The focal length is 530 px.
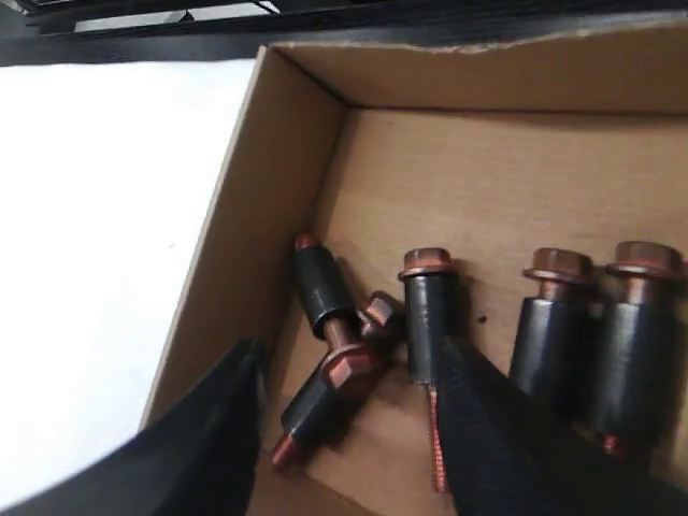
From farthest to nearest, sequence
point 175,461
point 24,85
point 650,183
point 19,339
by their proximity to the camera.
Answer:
point 24,85, point 19,339, point 650,183, point 175,461

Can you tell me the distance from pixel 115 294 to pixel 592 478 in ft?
0.902

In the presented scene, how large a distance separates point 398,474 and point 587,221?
10.2cm

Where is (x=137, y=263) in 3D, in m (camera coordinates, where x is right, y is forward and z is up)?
(-0.116, 0.288, -0.017)

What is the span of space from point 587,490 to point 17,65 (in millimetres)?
511

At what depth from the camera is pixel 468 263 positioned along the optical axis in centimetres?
17.9

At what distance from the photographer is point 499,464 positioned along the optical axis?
0.235 feet

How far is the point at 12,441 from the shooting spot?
0.309 m

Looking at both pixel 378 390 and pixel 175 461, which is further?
pixel 378 390

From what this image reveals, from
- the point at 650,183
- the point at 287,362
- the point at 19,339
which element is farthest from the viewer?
the point at 19,339

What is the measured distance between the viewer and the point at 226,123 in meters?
0.279

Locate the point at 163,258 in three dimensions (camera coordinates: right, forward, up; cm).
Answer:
(-9.8, 27.7, -1.3)

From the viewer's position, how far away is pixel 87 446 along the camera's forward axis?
0.272 metres

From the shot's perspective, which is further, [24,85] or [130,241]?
[24,85]

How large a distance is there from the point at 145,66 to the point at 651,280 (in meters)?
0.309

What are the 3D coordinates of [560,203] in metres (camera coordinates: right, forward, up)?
(0.067, 0.168, 0.009)

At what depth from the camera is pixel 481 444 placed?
0.077m

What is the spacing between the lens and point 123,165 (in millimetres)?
319

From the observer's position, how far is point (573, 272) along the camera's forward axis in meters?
0.148

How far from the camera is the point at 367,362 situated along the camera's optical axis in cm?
17.4

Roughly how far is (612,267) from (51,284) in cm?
31.6

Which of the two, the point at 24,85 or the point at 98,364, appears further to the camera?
the point at 24,85

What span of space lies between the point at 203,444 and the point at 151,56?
310 mm
